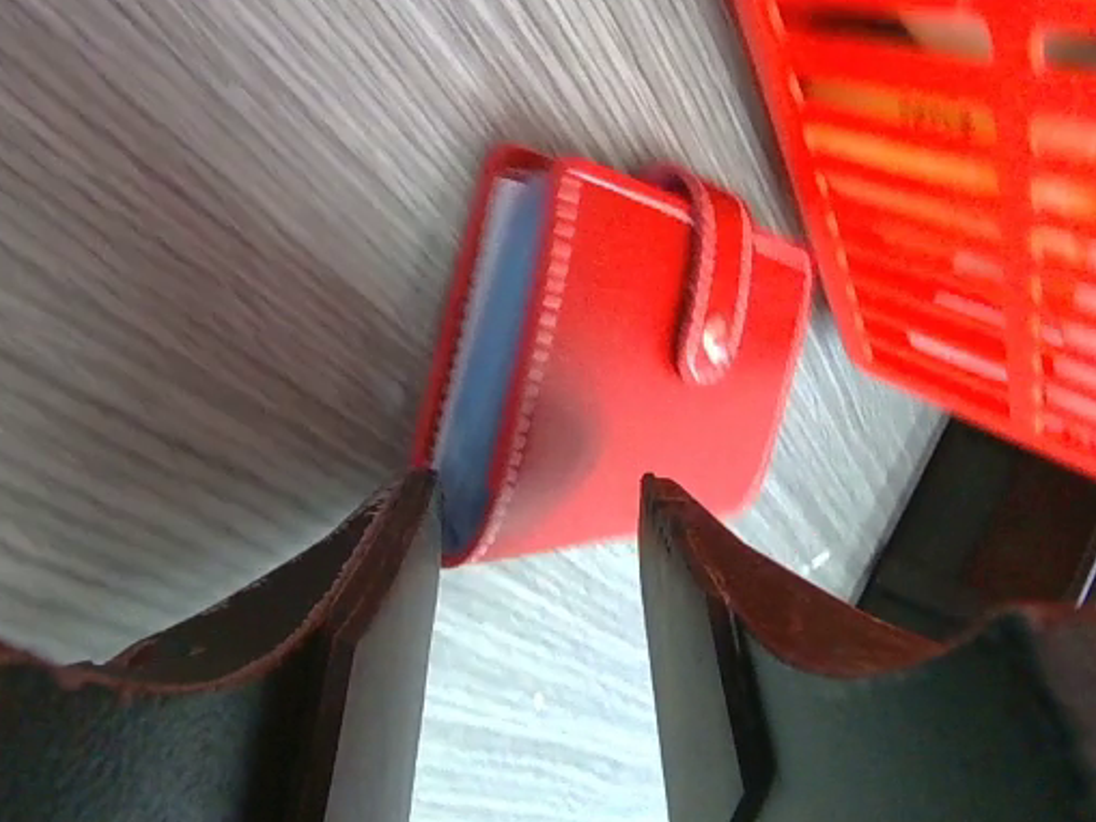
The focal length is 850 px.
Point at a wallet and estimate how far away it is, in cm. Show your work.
Pixel: (623, 328)
Edges: (571, 543), (661, 166)
Size in pixels = sqrt((661 - 571)**2 + (543 - 166)**2) = 388 px
Actual size ~ 8.0 cm
Distance from the camera = focal length * actual size / size in pixels = 850 * 8.0 / 388 = 17.5 cm
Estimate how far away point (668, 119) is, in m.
0.18
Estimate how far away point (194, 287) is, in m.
0.12
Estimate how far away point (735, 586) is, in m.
0.09
